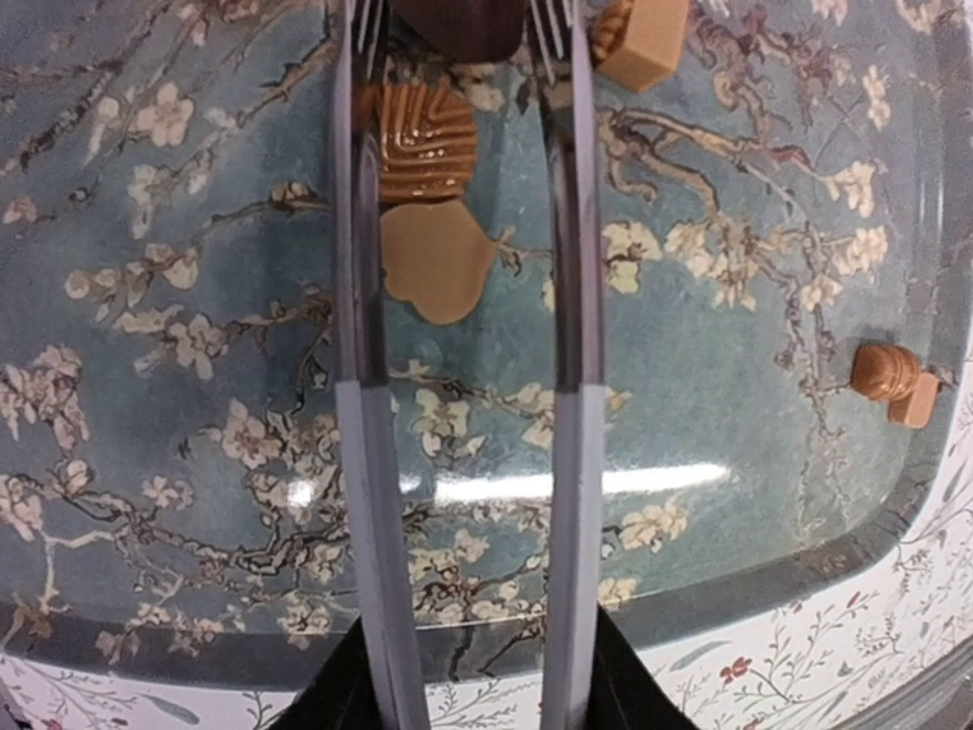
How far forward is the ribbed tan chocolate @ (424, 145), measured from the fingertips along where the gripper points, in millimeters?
45 millimeters
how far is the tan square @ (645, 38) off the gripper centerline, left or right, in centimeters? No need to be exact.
right 4 centimeters
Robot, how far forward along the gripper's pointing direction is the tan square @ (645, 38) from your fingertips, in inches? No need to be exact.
2 inches
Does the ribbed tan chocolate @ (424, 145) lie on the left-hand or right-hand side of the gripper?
left
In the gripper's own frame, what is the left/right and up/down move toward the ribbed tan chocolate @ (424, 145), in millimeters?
left 12 millimeters; up 83 millimeters
